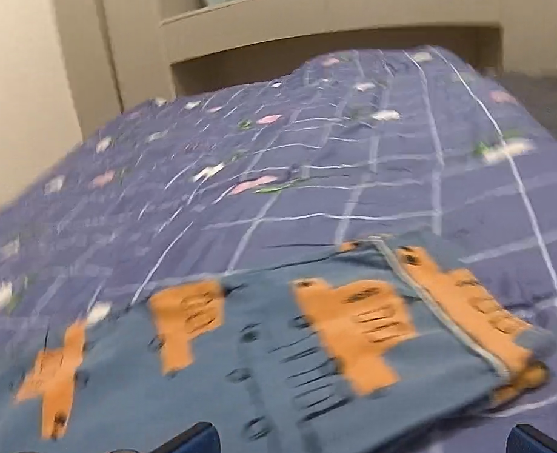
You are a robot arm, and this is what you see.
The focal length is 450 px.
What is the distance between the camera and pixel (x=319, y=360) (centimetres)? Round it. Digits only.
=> 20
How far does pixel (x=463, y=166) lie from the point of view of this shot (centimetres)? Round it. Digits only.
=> 42
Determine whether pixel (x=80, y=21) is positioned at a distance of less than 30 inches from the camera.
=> no
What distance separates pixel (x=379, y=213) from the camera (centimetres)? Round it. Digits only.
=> 36
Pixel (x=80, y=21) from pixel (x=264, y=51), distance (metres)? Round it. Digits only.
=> 0.91
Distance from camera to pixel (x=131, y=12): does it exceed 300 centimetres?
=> no
